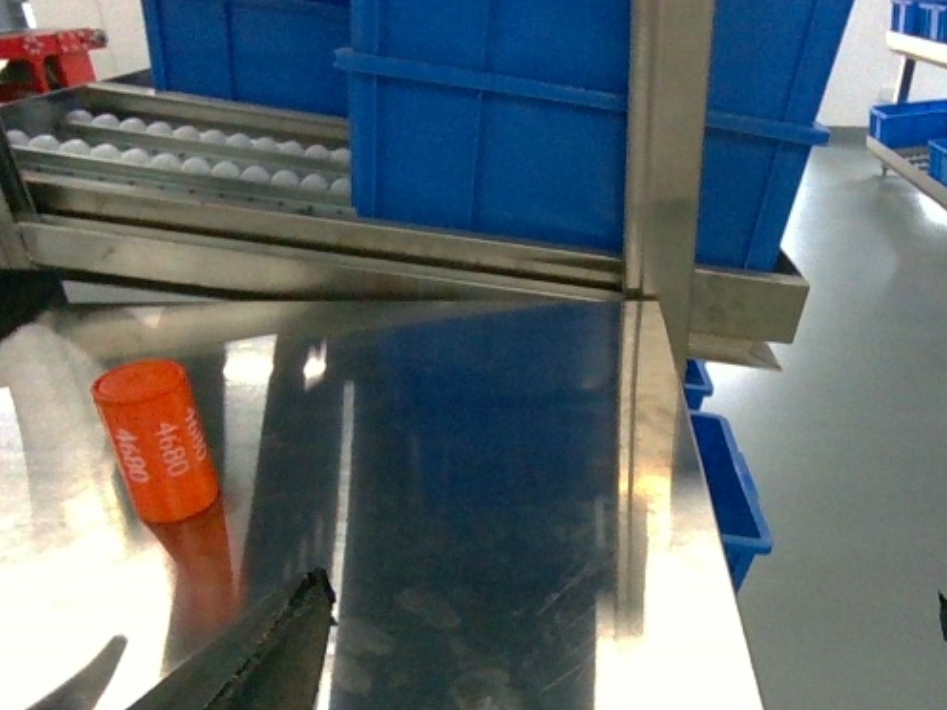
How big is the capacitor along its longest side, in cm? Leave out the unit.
9.5
